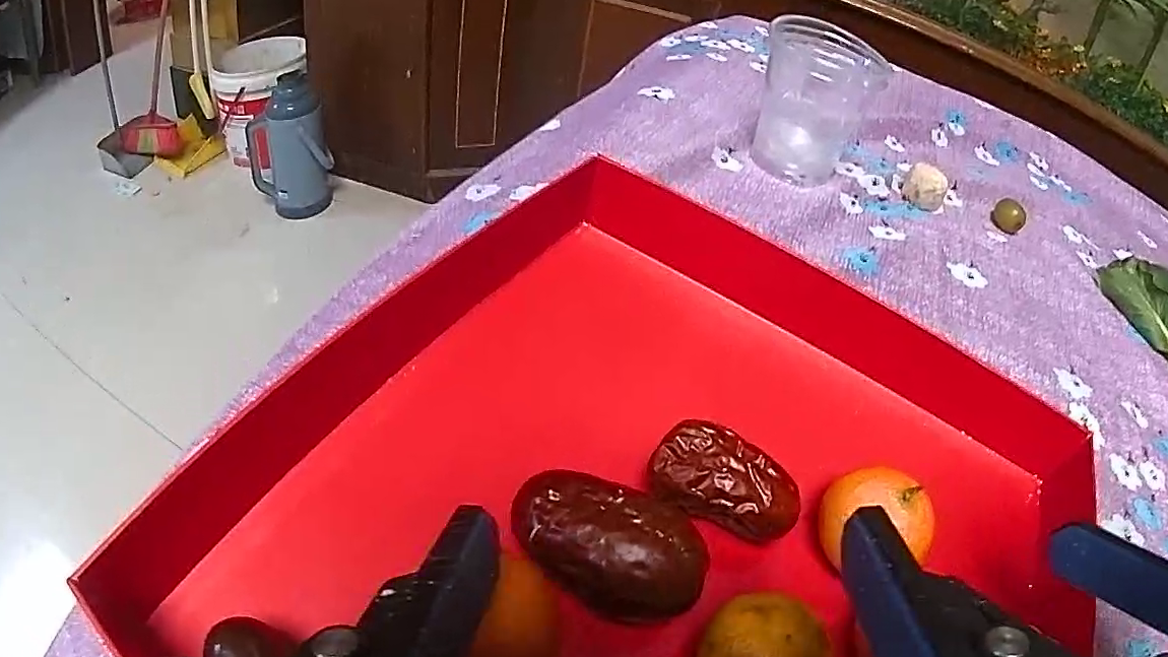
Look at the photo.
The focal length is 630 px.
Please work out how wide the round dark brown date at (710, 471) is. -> Roughly 2.4 cm
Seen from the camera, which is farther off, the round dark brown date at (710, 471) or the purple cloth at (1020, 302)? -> The purple cloth
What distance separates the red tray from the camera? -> Roughly 23.0 cm
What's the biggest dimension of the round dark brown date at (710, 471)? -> Roughly 4.5 cm
